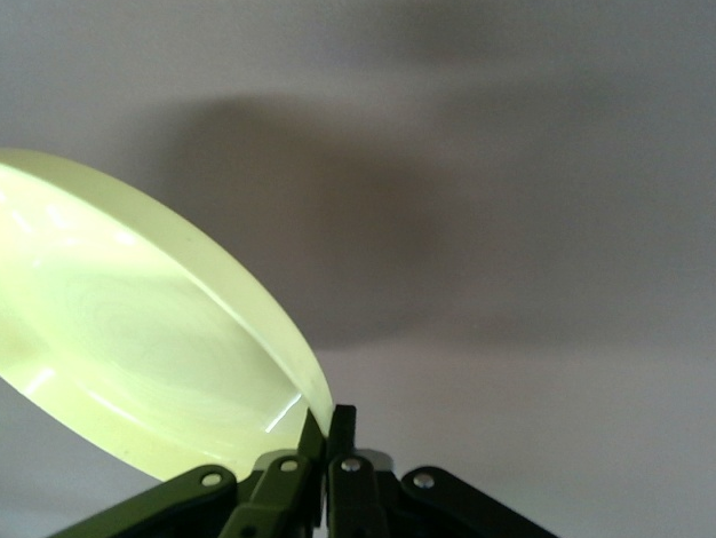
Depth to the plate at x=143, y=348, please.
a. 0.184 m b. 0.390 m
a

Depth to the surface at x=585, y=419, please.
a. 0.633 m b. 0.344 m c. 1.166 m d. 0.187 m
b

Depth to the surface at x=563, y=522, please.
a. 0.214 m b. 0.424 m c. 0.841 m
b

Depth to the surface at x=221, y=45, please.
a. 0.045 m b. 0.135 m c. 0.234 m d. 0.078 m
c

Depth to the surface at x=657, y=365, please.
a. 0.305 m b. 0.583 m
a

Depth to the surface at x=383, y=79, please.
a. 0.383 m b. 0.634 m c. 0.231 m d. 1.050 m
c

